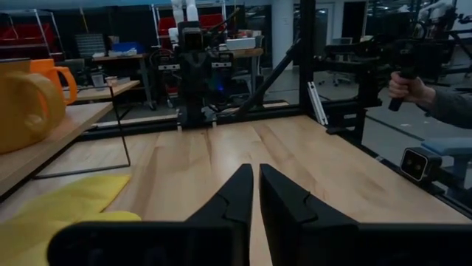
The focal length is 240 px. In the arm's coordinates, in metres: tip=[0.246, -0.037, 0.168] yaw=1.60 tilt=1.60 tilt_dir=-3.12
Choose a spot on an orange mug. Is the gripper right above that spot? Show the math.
Orange mug: at (53, 72)
Where the gripper would land: below the image
Error right in the image: about -0.304 m
Error up in the image: about 0.293 m
Image right, in the arm's axes = (cos(yaw), sin(yaw)) = (cos(1.60), sin(1.60)) = (-0.029, 1.000)
Image up, in the arm's axes = (-sin(yaw), cos(yaw)) = (-1.000, -0.029)
Move = error right * image right + error up * image up = -0.304 * (-0.029, 1.000) + 0.293 * (-1.000, -0.029) = (-0.284, -0.312) m
Target = tip + move = (0.246, -0.037) + (-0.284, -0.312) = (-0.038, -0.349) m
Length of the move = sqrt((-0.284)^2 + (-0.312)^2) = 0.422 m
Lined up (within 0.02 m)? 0.422 >= 0.02, so no
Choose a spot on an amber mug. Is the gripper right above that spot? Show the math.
Amber mug: at (22, 103)
Where the gripper would land: below the image
Error right in the image: about -0.254 m
Error up in the image: about 0.167 m
Image right, in the arm's axes = (cos(yaw), sin(yaw)) = (cos(1.60), sin(1.60)) = (-0.029, 1.000)
Image up, in the arm's axes = (-sin(yaw), cos(yaw)) = (-1.000, -0.029)
Move = error right * image right + error up * image up = -0.254 * (-0.029, 1.000) + 0.167 * (-1.000, -0.029) = (-0.160, -0.259) m
Target = tip + move = (0.246, -0.037) + (-0.160, -0.259) = (0.086, -0.296) m
Length of the move = sqrt((-0.160)^2 + (-0.259)^2) = 0.304 m
Lined up (within 0.02 m)? 0.304 >= 0.02, so no
